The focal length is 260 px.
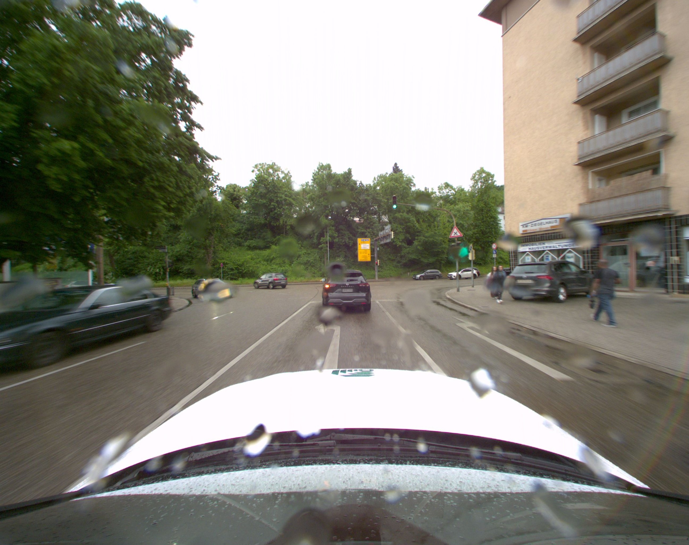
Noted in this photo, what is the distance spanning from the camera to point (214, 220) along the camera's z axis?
132 feet

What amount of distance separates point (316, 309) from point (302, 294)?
8794 millimetres

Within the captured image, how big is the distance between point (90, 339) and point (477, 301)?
41.8ft

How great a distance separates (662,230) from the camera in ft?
32.8

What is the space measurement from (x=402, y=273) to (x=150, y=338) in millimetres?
43184

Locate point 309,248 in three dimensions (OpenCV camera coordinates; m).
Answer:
(-7.39, -4.13, 47.11)

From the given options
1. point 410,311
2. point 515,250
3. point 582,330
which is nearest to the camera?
point 582,330

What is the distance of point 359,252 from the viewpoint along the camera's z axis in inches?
1562

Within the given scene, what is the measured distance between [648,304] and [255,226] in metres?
50.6

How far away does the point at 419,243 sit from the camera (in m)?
43.7

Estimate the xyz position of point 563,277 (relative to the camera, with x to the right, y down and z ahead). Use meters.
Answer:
(8.24, 0.26, 9.92)

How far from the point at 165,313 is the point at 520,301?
1320cm

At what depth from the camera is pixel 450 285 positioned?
25.4 metres

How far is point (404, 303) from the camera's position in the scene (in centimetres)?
1206

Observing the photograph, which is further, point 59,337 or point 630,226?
point 630,226

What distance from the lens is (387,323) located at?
7334mm

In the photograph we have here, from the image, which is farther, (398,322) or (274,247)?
(274,247)

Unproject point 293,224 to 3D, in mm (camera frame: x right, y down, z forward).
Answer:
(-10639, -8694, 49386)

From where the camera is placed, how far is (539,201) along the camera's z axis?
14.3 meters

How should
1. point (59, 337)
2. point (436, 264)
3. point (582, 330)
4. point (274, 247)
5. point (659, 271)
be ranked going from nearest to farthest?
point (59, 337) → point (582, 330) → point (659, 271) → point (274, 247) → point (436, 264)

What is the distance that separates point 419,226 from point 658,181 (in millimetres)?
41513

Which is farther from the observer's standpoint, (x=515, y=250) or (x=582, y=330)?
(x=515, y=250)

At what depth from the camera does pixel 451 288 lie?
71.4ft
